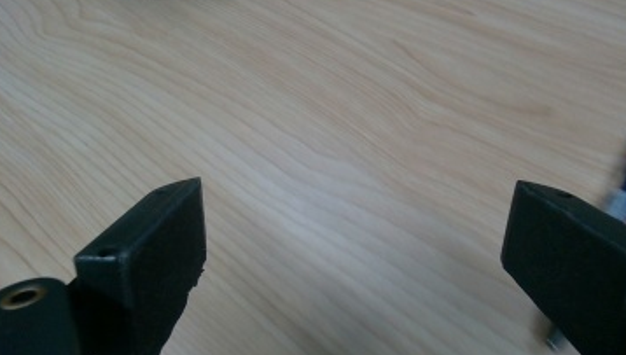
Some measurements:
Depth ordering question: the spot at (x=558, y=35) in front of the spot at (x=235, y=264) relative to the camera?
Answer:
No.
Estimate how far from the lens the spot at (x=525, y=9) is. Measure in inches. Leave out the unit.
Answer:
9.9
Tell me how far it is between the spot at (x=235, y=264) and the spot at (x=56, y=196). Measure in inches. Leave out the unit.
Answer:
3.7
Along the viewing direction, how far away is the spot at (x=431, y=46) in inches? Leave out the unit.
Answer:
9.2
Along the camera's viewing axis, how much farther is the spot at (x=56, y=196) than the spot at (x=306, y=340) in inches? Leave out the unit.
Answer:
1.7
